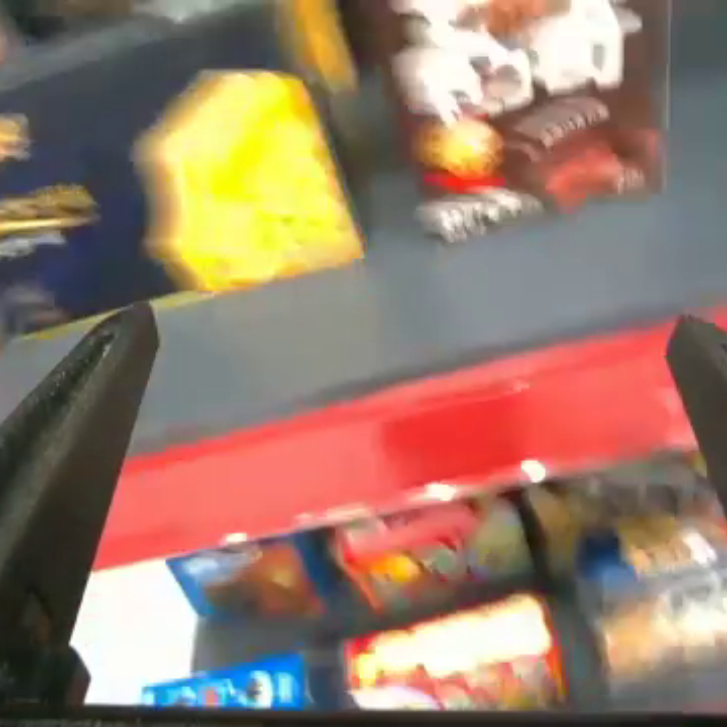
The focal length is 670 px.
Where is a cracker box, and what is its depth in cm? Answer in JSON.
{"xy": [528, 77], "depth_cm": 21.3}
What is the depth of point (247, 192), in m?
0.244
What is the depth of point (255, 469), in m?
0.226
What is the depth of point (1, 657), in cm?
7.0
